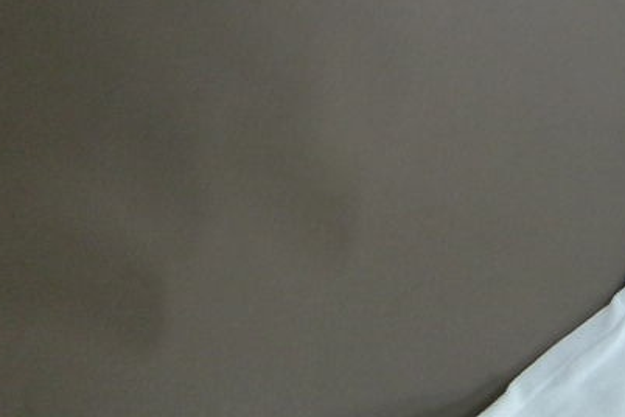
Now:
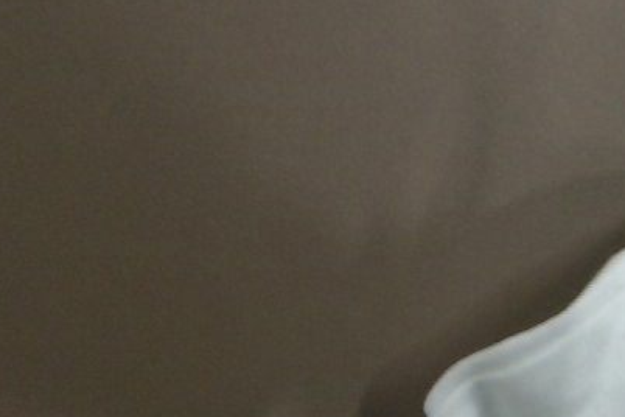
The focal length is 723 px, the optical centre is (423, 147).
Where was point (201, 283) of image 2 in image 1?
out of view
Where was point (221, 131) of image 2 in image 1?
[186, 305]
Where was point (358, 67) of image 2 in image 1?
[292, 254]
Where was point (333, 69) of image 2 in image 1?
[273, 256]
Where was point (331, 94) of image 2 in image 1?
[271, 275]
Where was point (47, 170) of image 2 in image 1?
[53, 338]
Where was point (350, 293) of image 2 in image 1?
out of view
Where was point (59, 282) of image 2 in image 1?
out of view
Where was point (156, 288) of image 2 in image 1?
out of view
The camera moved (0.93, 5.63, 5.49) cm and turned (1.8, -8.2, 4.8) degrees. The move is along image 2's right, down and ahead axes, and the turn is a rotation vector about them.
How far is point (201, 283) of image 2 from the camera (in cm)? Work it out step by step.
Same point in image 1: out of view, so can't triangulate
Depth by eye ≈ 14.4 cm
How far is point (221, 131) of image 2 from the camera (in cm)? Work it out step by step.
Same point in image 1: (186, 305)
Lens distortion: small
With the camera's turn undone = (186, 305) rotated by (-1.8, 8.2, -4.8) degrees = (309, 338)
Parallax in y = 338 − 131 = 207 px
Pixels from centre = 338 − 147 = 191 px
Depth = (focal length × move down − pixels from centre × move ahead) / parallax = (723 × 5.63 − 191 × 5.49) / 207 = (4070.49 − 1048.59) / 207 = 3021.9 / 207 = 14.6 cm
